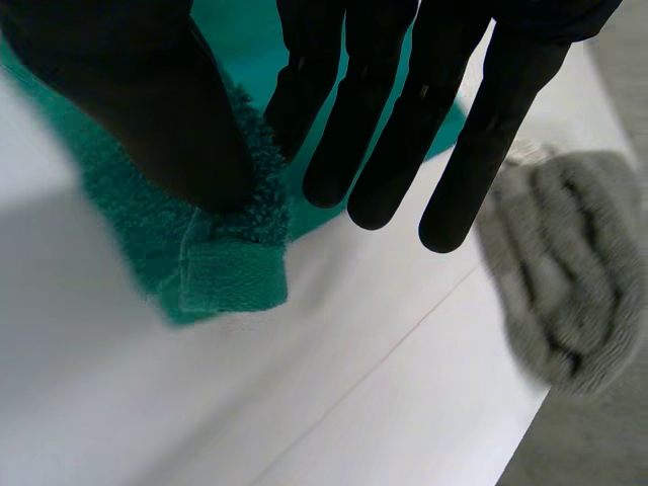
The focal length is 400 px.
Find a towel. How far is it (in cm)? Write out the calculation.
Pixel: (559, 218)
Opposite edges: (555, 156), (568, 392)
Apparent size = √((568 - 555)² + (392 - 156)²) = 236 px
Actual size ≈ 17.0 cm
Distance = focal length · actual size / apparent size = 400 · 17.0 / 236 = 28.8 cm
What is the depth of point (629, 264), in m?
0.26
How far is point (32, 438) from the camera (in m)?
0.15
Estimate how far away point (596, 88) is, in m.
0.55
